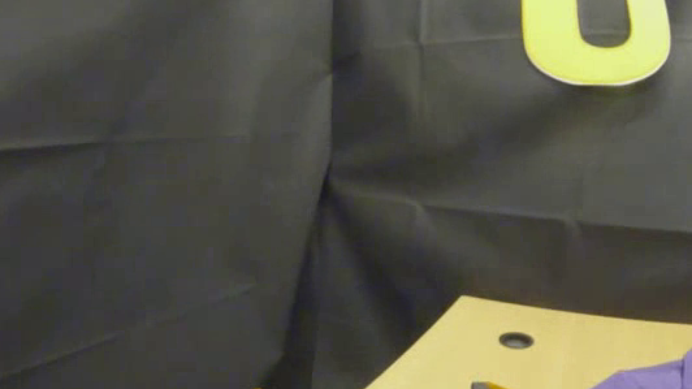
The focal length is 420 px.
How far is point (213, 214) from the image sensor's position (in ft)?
2.91

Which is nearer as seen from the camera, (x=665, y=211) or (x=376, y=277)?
(x=665, y=211)

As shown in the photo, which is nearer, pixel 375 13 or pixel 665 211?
pixel 665 211

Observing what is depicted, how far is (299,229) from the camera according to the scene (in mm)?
1124

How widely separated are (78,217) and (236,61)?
533mm

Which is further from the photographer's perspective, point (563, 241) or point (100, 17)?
point (563, 241)

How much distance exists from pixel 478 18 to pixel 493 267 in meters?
0.67

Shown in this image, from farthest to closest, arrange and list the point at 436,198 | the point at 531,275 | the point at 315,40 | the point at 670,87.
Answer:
the point at 315,40, the point at 436,198, the point at 531,275, the point at 670,87

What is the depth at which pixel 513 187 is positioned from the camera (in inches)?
33.36

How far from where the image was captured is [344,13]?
113.4cm

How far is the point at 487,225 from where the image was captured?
890 millimetres

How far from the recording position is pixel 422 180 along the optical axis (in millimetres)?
996

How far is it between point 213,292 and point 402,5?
0.95 meters

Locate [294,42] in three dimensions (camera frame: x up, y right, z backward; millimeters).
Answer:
(470, -145, -1059)

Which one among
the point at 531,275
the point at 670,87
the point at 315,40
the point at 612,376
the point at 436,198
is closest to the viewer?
the point at 612,376

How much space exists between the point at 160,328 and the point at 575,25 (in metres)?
1.14

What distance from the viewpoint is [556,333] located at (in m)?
0.62

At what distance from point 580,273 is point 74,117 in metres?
1.04

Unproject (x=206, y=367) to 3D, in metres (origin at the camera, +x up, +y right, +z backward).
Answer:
(-0.448, -0.329, -0.846)

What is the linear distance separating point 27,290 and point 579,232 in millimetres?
1045

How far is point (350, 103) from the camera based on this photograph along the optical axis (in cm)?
113.4

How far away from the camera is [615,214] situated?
703 millimetres

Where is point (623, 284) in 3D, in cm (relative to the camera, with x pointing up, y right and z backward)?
(-20.6, 56.2, -69.2)
